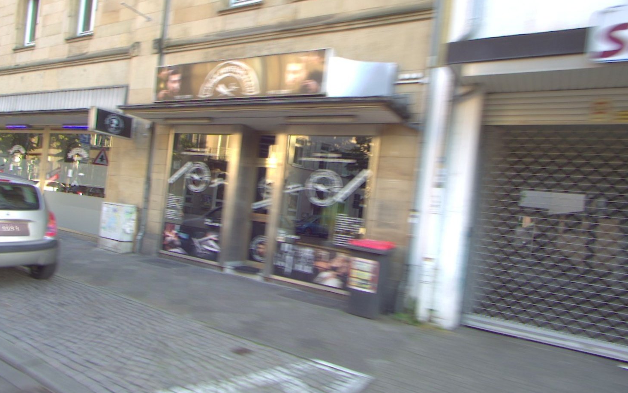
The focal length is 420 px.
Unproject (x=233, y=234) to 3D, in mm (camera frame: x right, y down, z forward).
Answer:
(-1577, 725, 8227)

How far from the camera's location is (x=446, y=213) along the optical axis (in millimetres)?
6322

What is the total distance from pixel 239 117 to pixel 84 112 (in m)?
4.02

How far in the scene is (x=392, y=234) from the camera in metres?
6.66

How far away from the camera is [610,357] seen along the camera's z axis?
222 inches

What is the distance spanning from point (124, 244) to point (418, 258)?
6.30 m

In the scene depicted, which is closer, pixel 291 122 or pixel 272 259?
pixel 291 122

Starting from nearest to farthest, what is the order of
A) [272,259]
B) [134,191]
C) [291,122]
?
[291,122] → [272,259] → [134,191]

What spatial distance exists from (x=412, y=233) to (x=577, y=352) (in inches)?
102

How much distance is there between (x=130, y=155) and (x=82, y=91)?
2620mm

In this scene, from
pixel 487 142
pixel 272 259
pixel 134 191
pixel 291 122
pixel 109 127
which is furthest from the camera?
pixel 134 191

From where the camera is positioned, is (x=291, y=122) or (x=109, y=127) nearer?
(x=291, y=122)

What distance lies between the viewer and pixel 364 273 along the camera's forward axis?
598 centimetres

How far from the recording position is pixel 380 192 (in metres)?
6.81

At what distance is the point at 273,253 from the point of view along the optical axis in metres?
7.64

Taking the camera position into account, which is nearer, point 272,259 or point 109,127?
point 272,259

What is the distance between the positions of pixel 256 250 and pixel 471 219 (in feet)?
13.5

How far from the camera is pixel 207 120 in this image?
26.0 feet

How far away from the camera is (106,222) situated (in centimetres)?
927

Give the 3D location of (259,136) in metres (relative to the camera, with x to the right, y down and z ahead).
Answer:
(-1.12, -1.17, 8.67)

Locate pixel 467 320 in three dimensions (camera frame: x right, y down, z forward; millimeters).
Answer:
(2317, 1807, 6459)

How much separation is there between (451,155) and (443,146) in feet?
0.76

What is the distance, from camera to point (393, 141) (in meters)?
6.77
